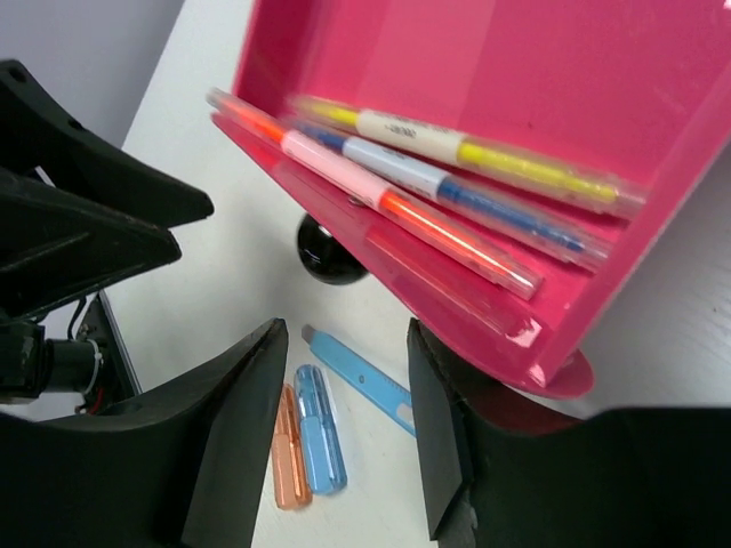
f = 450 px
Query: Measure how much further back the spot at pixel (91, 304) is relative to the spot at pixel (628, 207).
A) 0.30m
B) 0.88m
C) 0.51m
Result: C) 0.51m
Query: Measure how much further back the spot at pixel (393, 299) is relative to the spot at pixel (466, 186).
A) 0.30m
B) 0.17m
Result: B) 0.17m
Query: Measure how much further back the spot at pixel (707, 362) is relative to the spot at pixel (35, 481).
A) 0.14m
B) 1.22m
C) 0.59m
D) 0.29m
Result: A) 0.14m
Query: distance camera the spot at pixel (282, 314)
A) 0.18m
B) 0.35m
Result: B) 0.35m
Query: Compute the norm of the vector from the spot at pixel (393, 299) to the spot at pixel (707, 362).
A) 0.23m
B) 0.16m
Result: B) 0.16m
